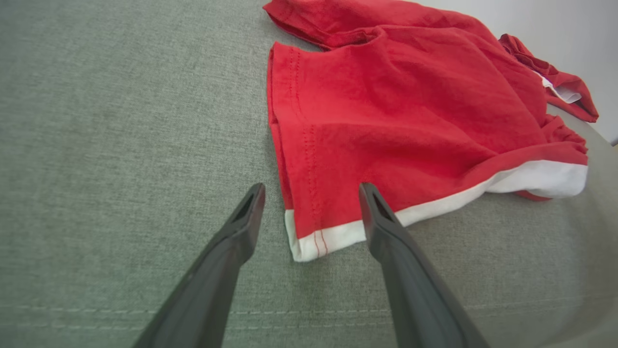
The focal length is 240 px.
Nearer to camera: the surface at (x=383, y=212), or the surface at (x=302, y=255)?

The surface at (x=383, y=212), by the look of it.

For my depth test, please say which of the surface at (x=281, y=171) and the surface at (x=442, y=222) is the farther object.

I think the surface at (x=442, y=222).

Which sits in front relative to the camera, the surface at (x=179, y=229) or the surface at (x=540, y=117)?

The surface at (x=179, y=229) is closer to the camera.

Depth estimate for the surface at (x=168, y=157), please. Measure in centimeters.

Around 10.8 centimetres.

